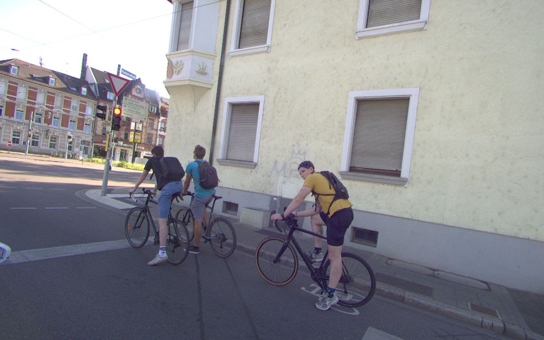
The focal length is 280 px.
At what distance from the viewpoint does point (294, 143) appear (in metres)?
7.55

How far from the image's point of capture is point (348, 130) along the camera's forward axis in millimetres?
6782

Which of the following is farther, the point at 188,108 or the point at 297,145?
the point at 188,108

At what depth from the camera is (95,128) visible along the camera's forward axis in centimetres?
5463

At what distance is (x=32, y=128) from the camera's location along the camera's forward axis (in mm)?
46455

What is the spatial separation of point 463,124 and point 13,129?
5986 cm

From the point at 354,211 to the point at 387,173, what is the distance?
10.5 ft

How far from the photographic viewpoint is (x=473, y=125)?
554cm

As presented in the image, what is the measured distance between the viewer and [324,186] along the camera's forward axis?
3.63 metres

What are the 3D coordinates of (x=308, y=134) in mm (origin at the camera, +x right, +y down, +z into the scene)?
(936, -1090, 7339)

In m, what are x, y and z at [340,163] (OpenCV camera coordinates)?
(1.66, -0.35, 6.86)

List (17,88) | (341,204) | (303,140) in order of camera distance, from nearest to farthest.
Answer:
(341,204) < (303,140) < (17,88)

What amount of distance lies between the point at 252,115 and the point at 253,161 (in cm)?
138

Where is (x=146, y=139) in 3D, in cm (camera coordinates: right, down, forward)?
(-2910, -843, 6404)

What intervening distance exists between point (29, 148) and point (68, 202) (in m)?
51.4

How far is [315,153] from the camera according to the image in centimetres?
722

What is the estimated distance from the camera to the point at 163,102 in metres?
74.3

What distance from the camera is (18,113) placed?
4683 centimetres

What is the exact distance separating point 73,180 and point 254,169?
11089mm

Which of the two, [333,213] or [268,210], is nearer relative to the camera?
[333,213]

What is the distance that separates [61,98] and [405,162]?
6090cm

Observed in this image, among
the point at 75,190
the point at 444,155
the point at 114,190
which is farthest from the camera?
the point at 114,190

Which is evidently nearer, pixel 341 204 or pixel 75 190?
pixel 341 204
